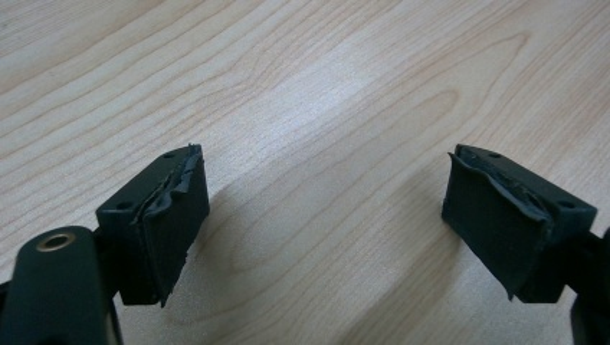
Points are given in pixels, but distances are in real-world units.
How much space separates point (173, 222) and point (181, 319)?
37 mm

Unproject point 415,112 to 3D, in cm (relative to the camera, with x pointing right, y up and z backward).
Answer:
(4.1, 2.2, -11.6)

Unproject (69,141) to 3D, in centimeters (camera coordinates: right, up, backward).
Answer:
(-8.4, 1.1, -11.1)

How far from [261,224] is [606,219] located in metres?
0.11

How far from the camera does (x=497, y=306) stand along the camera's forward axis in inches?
3.49

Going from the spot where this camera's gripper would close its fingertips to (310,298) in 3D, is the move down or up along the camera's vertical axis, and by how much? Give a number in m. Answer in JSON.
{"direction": "down", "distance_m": 0.034}

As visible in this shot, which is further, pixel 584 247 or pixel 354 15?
pixel 354 15

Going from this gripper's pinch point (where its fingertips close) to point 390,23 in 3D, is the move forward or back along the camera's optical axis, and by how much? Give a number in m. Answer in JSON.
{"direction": "forward", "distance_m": 0.025}

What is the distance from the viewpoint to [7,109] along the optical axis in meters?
0.12

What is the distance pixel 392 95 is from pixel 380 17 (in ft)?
0.14

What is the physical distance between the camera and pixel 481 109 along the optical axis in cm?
11.7

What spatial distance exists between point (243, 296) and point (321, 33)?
0.354 feet

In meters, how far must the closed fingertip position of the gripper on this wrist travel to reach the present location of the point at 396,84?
0.05

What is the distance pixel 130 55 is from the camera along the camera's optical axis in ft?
0.42

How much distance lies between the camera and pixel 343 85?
0.400ft

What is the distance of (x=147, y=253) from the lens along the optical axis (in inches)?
2.38

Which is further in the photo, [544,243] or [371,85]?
[371,85]

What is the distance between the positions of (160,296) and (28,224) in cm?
6.8

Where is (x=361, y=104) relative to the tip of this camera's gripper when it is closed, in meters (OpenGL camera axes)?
(0.012, 0.028, -0.007)

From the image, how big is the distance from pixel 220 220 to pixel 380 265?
5.1 cm

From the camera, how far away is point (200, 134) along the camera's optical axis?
0.11 m

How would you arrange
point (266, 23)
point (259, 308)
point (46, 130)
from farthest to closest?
point (266, 23), point (46, 130), point (259, 308)

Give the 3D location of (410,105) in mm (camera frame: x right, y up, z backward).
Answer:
(40, 25, -118)

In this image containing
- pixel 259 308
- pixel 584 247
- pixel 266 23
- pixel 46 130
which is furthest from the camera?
pixel 266 23

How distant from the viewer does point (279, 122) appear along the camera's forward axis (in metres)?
0.12

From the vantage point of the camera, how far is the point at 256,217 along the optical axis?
0.326ft

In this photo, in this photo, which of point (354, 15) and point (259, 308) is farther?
point (354, 15)
